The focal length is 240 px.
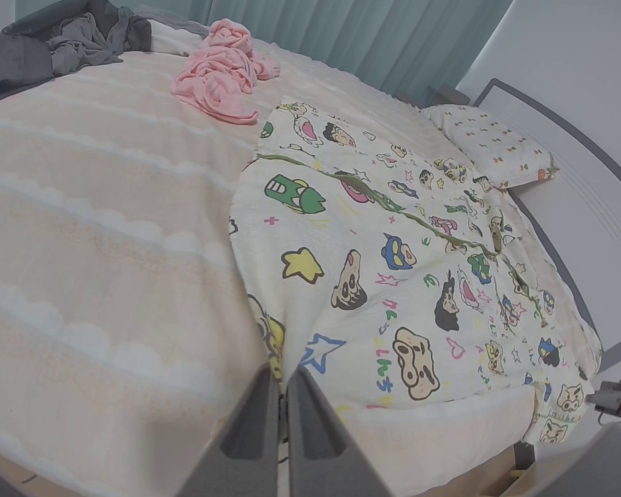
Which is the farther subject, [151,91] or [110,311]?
[151,91]

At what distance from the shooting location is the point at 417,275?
0.642 feet

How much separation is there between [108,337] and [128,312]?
17 millimetres

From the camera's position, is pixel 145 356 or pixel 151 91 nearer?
pixel 145 356

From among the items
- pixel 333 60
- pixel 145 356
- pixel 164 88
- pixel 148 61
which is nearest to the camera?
pixel 145 356

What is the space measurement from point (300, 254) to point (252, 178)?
8.0cm

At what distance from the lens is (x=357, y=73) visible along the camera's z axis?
4.281 feet

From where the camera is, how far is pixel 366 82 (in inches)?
53.50

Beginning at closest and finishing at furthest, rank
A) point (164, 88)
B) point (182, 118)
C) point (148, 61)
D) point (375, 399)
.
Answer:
point (375, 399)
point (182, 118)
point (164, 88)
point (148, 61)

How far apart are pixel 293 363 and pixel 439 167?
1.807ft

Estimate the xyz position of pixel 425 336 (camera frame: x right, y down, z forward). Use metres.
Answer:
(0.082, 0.062, 0.157)

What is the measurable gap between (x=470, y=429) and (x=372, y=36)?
1729 mm

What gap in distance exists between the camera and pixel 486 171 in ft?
2.592

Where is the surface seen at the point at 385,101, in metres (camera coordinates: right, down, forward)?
(0.334, -0.627, 0.912)

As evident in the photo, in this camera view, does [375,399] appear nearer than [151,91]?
Yes

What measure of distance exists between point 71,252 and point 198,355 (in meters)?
0.101

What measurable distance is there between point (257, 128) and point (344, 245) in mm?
216

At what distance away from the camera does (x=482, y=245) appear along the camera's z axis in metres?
0.324

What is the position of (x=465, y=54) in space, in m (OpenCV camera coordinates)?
(1.106, -1.301, 1.192)

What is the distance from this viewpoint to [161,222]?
0.470ft

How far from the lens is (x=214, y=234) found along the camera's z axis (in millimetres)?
156

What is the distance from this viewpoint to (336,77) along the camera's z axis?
831 millimetres

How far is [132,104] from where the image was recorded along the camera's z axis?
0.217 meters
